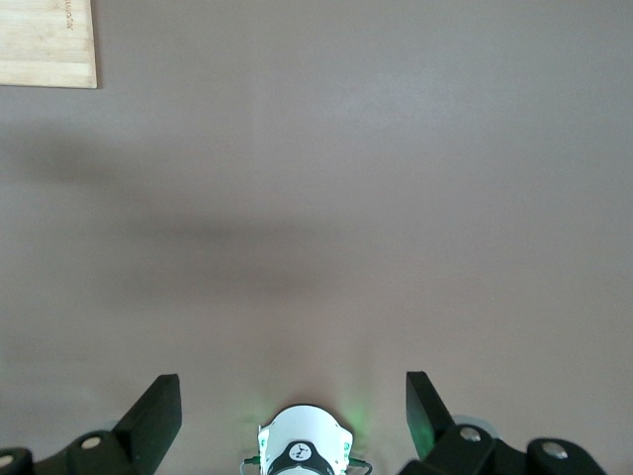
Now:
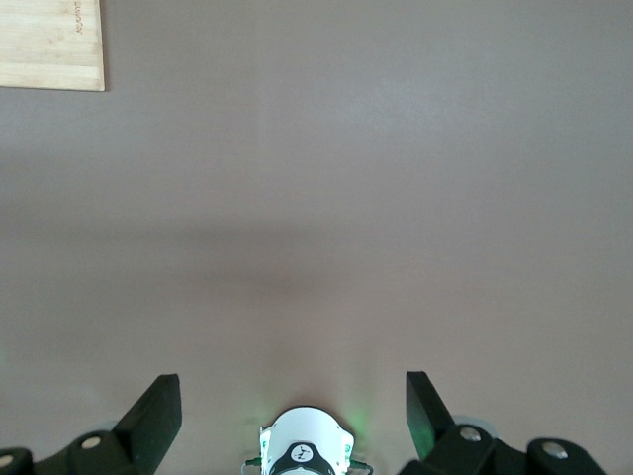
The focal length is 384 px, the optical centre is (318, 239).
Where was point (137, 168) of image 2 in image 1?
[131, 166]
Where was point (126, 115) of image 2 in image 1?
[119, 112]
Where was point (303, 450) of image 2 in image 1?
[301, 449]
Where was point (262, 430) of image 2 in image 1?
[261, 429]
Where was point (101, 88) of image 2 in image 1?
[93, 85]
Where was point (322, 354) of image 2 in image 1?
[320, 352]
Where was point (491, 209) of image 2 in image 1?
[489, 204]
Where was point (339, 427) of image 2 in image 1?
[338, 424]
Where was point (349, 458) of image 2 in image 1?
[348, 456]
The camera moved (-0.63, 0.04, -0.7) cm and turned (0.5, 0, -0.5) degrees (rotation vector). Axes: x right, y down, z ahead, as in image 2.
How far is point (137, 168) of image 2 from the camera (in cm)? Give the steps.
Match in image 1: (131, 166)
Lens distortion: small
Without the rotation = (131, 166) rotated by (-0.5, 0, 0.5) degrees = (132, 168)
Shift in x = 132 - 137 = -5 px, too small to triangulate
Depth by eye ≈ 67.3 cm
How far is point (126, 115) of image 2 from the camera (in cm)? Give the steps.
Match in image 1: (119, 112)
Lens distortion: small
Without the rotation = (119, 112) rotated by (-0.5, 0, 0.5) degrees = (121, 114)
Shift in x = 121 - 126 = -5 px, too small to triangulate
Depth by eye ≈ 65.4 cm
